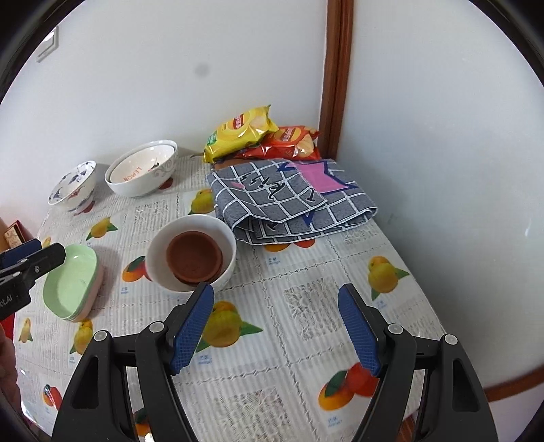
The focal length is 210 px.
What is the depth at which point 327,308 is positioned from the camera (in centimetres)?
25.7

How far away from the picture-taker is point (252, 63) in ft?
1.343

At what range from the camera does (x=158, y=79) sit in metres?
0.356

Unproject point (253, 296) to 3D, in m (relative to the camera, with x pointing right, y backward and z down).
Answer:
(-0.031, -0.268, 0.086)

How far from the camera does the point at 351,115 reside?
1.635 ft

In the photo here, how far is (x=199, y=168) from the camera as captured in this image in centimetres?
47.2

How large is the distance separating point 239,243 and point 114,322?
241mm

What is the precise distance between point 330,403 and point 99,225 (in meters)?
0.513

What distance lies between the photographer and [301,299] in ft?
0.870

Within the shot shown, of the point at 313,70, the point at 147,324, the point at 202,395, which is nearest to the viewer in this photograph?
the point at 202,395

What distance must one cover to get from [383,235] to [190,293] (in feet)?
1.049

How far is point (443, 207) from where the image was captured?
309 millimetres

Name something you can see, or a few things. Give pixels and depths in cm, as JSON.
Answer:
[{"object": "brown bowl", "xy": [194, 255], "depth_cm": 25.3}, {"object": "white bowl", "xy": [159, 245], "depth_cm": 25.4}]

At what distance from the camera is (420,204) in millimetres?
367

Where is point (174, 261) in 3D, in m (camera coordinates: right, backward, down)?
(-0.124, -0.234, 0.037)

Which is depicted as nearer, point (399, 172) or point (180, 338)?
point (180, 338)

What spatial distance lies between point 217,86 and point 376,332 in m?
0.581

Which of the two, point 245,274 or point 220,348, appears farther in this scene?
point 245,274
